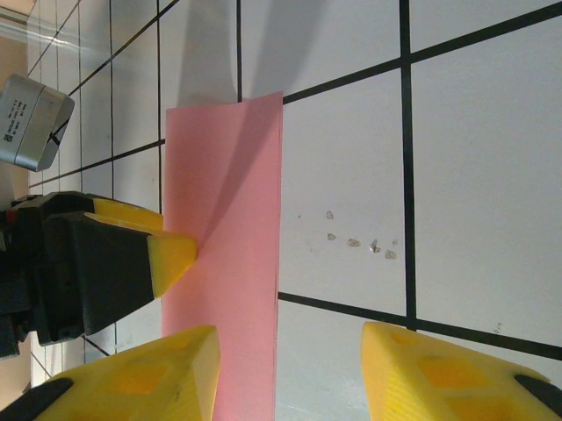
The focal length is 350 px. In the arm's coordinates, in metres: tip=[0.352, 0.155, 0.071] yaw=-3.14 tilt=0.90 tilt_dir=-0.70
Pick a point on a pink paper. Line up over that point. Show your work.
Pink paper: at (223, 148)
Going straight down, the gripper lands at: (394, 307)
Gap right in the image ≈ -0.106 m
Gap up in the image ≈ 0.084 m
Image right, in the arm's axes = (cos(yaw), sin(yaw)) = (cos(-3.14), sin(-3.14)) = (-1.000, -0.002)
Image up, in the arm's axes = (-sin(yaw), cos(yaw)) = (0.002, -1.000)
Move = gap right · image right + gap up · image up = -0.106 · (-1.000, -0.002) + 0.084 · (0.002, -1.000) = (0.106, -0.084) m
New position = tip + move = (0.352, 0.155) + (0.106, -0.084) = (0.458, 0.071) m
Length of the move = √(0.106² + (-0.084)²) = 0.135 m
Lined up before the move (within 0.02 m)? 0.135 ≥ 0.02, so no
